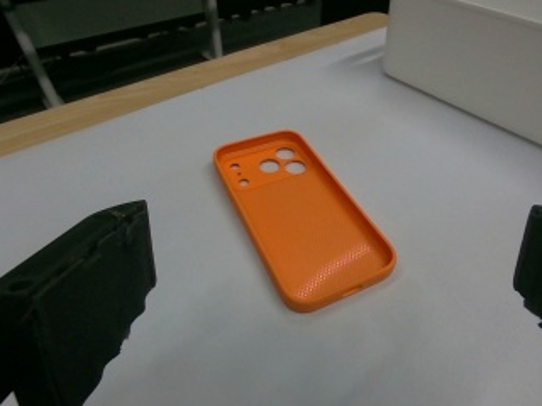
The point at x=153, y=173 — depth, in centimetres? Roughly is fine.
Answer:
~30 centimetres
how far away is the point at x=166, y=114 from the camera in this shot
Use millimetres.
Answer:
~358 millimetres
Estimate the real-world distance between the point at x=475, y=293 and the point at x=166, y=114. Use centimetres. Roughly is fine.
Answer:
~30 centimetres
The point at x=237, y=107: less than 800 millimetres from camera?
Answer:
yes
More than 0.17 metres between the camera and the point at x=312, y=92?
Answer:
yes
